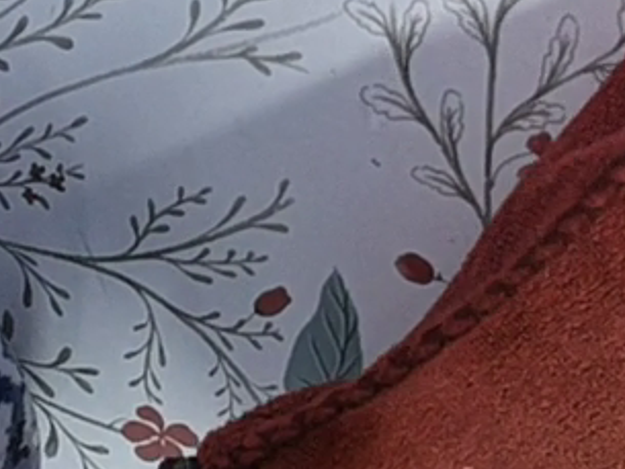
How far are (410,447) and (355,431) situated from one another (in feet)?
0.040

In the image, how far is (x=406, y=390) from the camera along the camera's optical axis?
0.138m

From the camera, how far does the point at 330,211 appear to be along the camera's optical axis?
138 mm

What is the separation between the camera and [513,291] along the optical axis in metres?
0.127

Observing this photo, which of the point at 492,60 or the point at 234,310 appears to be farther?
the point at 234,310

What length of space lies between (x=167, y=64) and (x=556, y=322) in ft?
0.303

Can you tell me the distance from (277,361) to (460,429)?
42 millimetres

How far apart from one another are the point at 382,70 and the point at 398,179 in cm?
2.1

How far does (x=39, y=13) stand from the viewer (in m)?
0.138

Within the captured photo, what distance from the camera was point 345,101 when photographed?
13.1 centimetres

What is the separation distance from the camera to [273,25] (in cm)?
12.9

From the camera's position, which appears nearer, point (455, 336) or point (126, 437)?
point (455, 336)

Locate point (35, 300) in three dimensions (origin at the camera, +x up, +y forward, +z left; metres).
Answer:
(-0.017, 0.160, 0.066)

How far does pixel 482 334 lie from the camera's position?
132 mm

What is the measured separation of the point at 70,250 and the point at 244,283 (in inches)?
1.65

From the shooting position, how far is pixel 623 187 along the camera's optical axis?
0.385 ft

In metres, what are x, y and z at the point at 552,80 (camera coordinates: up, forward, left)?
(0.027, 0.122, -0.045)

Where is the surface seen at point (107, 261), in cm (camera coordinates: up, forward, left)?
(-0.7, 15.2, 4.6)

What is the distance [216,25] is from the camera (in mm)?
131

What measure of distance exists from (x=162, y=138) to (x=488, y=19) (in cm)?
6.9
